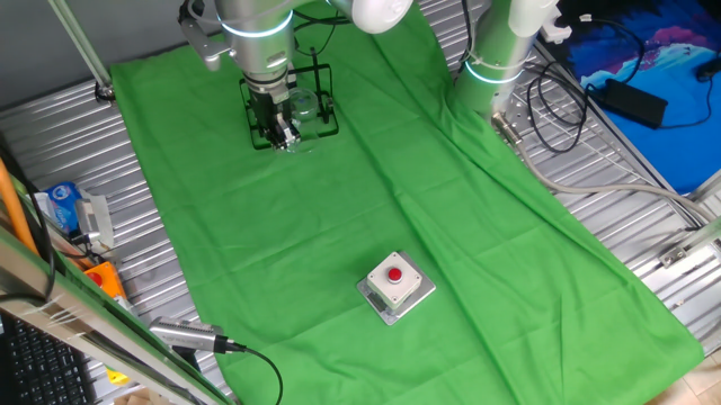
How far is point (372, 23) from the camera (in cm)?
63.9
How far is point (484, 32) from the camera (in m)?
0.993
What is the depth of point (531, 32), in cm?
96.5
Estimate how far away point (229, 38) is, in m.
0.703
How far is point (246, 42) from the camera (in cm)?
69.9
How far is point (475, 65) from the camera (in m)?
1.063
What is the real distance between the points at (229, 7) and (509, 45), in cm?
56.2
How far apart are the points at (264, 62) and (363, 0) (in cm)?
18.0
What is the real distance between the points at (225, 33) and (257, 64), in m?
0.058
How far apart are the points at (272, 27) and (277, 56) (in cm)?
5.4
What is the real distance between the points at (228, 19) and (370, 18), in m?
0.186
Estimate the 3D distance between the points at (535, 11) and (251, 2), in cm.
52.5
